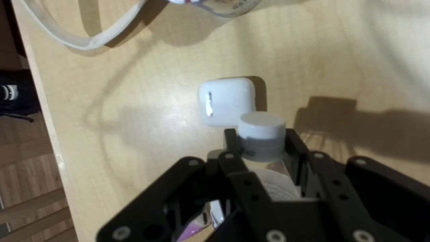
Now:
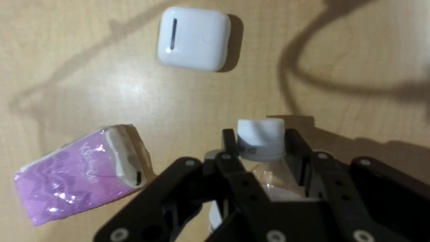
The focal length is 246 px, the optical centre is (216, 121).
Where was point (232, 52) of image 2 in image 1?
[260, 105]
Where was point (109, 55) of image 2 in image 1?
[164, 122]
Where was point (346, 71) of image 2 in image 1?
[363, 106]
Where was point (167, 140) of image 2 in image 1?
hidden
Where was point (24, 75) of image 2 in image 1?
[106, 146]
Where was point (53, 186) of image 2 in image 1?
hidden
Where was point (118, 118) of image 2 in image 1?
hidden
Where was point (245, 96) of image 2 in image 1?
hidden
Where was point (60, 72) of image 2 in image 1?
[131, 140]
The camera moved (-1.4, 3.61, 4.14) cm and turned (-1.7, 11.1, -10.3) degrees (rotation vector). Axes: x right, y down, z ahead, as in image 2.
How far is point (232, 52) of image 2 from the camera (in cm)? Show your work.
Same point in image 1: (260, 105)
Lens distortion: small
With the camera's turn undone = (260, 105) rotated by (1.7, -11.1, 10.3) degrees = (215, 102)
Shift in y = 102 − 52 = 50 px
Pixels from centre = 102 − 121 = -19 px
Depth = (focal length × move down − pixels from centre × move ahead) ÷ shift = (246 × 3.61 − (-19) × 4.14) ÷ 50 = (888.06 − (-78.66)) ÷ 50 = 966.72 ÷ 50 = 19.3 cm
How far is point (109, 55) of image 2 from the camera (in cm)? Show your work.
Same point in image 1: (164, 122)
Lens distortion: small
With the camera's turn undone = (164, 122) rotated by (1.7, -11.1, 10.3) degrees = (113, 100)
Shift in y = 100 − 55 = 45 px
Pixels from centre = 100 − 121 = -21 px
Depth = (focal length × move down − pixels from centre × move ahead) ÷ shift = (246 × 3.61 − (-21) × 4.14) ÷ 45 = (888.06 − (-86.94)) ÷ 45 = 975 ÷ 45 = 21.7 cm
